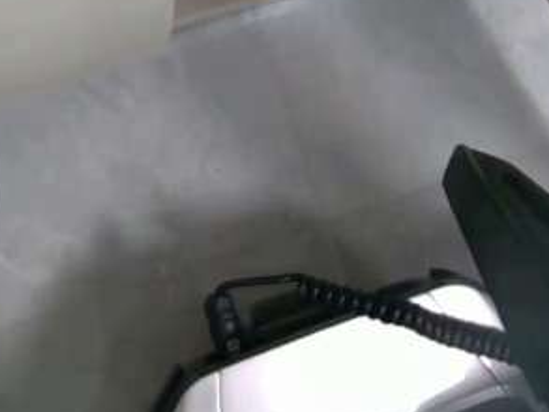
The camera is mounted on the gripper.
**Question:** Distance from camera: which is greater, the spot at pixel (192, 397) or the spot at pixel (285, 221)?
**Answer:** spot at pixel (285, 221)

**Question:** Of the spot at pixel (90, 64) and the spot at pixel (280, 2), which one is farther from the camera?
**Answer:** spot at pixel (280, 2)

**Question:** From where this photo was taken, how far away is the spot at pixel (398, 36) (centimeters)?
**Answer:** 78.1

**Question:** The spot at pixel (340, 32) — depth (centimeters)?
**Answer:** 76.6

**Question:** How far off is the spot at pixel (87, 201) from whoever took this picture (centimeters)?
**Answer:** 68.9

